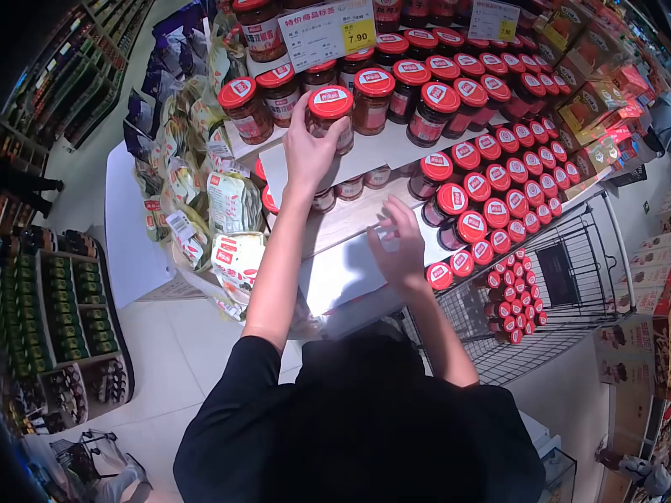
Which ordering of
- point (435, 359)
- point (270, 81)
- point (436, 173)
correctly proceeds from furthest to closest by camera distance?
point (436, 173), point (435, 359), point (270, 81)

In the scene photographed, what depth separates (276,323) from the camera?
37.4 centimetres

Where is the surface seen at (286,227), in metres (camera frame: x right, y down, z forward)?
(-0.069, -0.034, 0.356)

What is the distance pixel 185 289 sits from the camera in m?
1.077

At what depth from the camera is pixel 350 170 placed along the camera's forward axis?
445 millimetres

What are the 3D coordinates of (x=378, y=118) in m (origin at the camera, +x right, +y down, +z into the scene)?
(0.070, -0.237, 0.411)

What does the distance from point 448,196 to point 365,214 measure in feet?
0.616

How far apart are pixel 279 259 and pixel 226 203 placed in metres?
0.190

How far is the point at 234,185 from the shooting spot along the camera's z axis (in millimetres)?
434

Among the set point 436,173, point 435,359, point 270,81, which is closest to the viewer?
point 270,81

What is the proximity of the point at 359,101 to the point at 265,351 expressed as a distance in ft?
1.361

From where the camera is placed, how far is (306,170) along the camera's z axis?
1.109 ft

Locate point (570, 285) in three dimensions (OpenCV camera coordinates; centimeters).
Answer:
(91.4, 12.4, 69.4)

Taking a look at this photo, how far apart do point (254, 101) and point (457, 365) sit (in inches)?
21.49

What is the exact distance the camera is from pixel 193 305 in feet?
4.588

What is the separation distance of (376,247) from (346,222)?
0.202 metres

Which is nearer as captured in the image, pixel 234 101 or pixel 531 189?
pixel 234 101

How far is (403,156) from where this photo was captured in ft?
1.437

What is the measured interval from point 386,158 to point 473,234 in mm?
220

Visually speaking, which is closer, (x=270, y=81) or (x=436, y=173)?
(x=270, y=81)

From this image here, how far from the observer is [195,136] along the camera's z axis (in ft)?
1.749

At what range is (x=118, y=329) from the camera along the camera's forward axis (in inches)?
53.62

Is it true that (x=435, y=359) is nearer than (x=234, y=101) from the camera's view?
No
